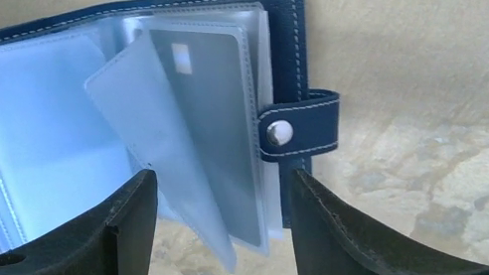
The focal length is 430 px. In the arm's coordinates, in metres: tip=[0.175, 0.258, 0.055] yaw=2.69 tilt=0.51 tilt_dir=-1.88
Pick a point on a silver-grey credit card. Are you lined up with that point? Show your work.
Silver-grey credit card: pixel (219, 101)
Going straight down, the gripper lands at: (225, 162)
Error right in the image ~ -0.002 m
Error up in the image ~ 0.022 m
Image right, in the arm's axes = (cos(yaw), sin(yaw)) = (cos(2.69), sin(2.69)) = (-0.900, 0.436)
Image up, in the arm's axes = (-sin(yaw), cos(yaw)) = (-0.436, -0.900)
Move = error right * image right + error up * image up = -0.002 * (-0.900, 0.436) + 0.022 * (-0.436, -0.900) = (-0.008, -0.021) m
Goal = tip + move = (0.175, 0.258) + (-0.008, -0.021) = (0.167, 0.237) m
Length of the move = sqrt((-0.008)**2 + (-0.021)**2) = 0.022 m
Lined up (within 0.02 m)? 0.022 >= 0.02, so no
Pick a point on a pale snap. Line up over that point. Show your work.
Pale snap: pixel (281, 132)
Going straight down, the gripper lands at: (225, 162)
Error right in the image ~ 0.020 m
Error up in the image ~ 0.013 m
Image right, in the arm's axes = (cos(yaw), sin(yaw)) = (cos(2.69), sin(2.69)) = (-0.900, 0.436)
Image up, in the arm's axes = (-sin(yaw), cos(yaw)) = (-0.436, -0.900)
Move = error right * image right + error up * image up = 0.020 * (-0.900, 0.436) + 0.013 * (-0.436, -0.900) = (-0.024, -0.003) m
Goal = tip + move = (0.175, 0.258) + (-0.024, -0.003) = (0.151, 0.255) m
Length of the move = sqrt((-0.024)**2 + (-0.003)**2) = 0.024 m
Already lined up (within 0.02 m)? 0.024 >= 0.02, so no
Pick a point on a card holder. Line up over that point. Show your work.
Card holder: pixel (46, 128)
Going straight down, the gripper lands at: (225, 162)
Error right in the image ~ -0.066 m
Error up in the image ~ 0.012 m
Image right, in the arm's axes = (cos(yaw), sin(yaw)) = (cos(2.69), sin(2.69)) = (-0.900, 0.436)
Image up, in the arm's axes = (-sin(yaw), cos(yaw)) = (-0.436, -0.900)
Move = error right * image right + error up * image up = -0.066 * (-0.900, 0.436) + 0.012 * (-0.436, -0.900) = (0.054, -0.040) m
Goal = tip + move = (0.175, 0.258) + (0.054, -0.040) = (0.229, 0.218) m
Length of the move = sqrt(0.054**2 + (-0.040)**2) = 0.067 m
Already lined up (within 0.02 m)? 0.067 >= 0.02, so no
